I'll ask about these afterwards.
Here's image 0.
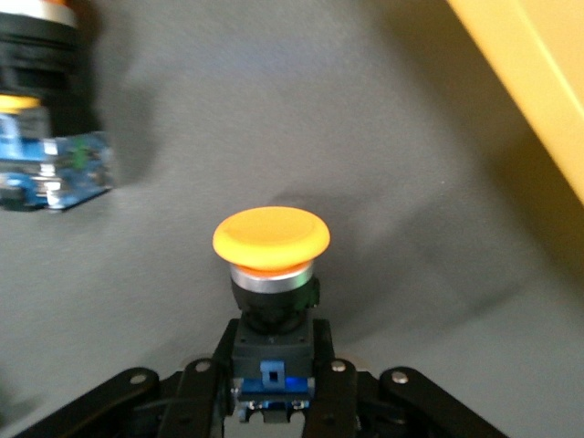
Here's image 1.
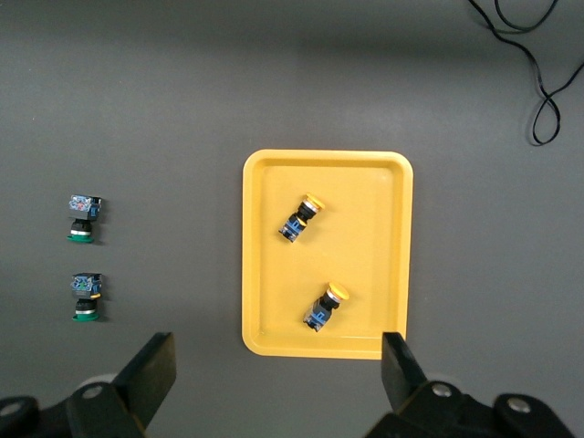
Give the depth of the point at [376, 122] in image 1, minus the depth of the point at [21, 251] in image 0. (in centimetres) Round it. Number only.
42

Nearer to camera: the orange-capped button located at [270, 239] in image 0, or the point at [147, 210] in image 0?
orange-capped button located at [270, 239] in image 0

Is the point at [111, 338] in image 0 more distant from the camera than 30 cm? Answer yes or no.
No.

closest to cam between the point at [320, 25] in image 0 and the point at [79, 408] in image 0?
point at [79, 408] in image 0

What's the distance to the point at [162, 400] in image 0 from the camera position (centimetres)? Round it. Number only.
11

